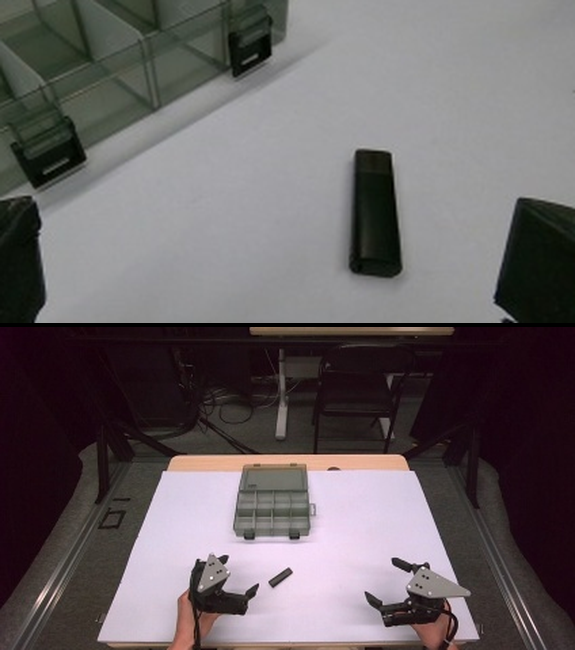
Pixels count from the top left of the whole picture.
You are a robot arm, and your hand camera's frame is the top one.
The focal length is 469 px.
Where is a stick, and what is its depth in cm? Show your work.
Position in the image: (375, 211)
Edges: (351, 213), (397, 213)
Apparent size = 397 - 351 = 46 px
Real size: about 1.8 cm
Depth = focal length * real size / apparent size = 469 * 1.8 / 46 = 18.4 cm
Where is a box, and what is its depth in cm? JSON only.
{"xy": [48, 50], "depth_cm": 26.3}
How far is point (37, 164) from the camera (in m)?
0.199
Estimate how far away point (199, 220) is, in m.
0.194
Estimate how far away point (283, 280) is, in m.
0.174
